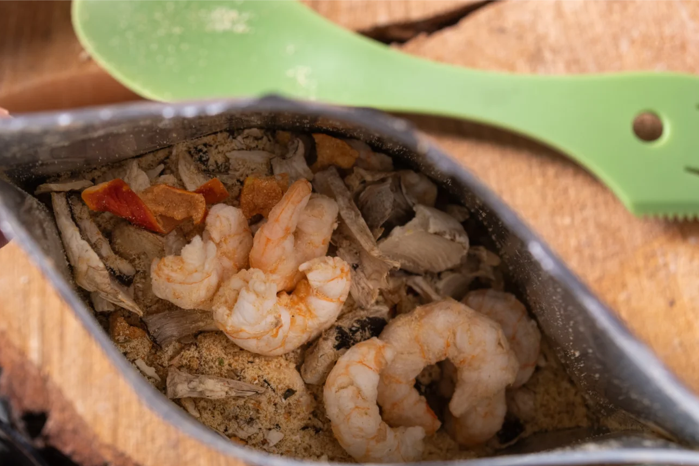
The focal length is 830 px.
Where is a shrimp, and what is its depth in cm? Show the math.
Pixel: (463, 353)
Edge pixels: (385, 325), (503, 408)
Size in the image = sqrt((503 - 385)^2 + (408 - 325)^2) = 144 px
True size: about 3.2 cm
Depth = focal length * true size / size in the image = 830 * 3.2 / 144 = 18.4 cm
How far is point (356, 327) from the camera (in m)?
0.188
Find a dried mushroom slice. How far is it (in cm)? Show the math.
Pixel: (356, 241)
Edge pixels: (328, 169), (376, 297)
Size in the image = sqrt((376 - 328)^2 + (297 - 169)^2) = 137 px
True size: about 3.1 cm
Depth = focal length * true size / size in the image = 830 * 3.1 / 137 = 18.8 cm
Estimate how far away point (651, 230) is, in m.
0.214
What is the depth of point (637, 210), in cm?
21.1
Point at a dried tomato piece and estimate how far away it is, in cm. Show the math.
Pixel: (121, 204)
Edge pixels: (88, 188), (171, 227)
Size in the image = sqrt((171 - 88)^2 + (227 - 188)^2) = 92 px
True size: about 1.9 cm
Depth = focal length * true size / size in the image = 830 * 1.9 / 92 = 17.1 cm
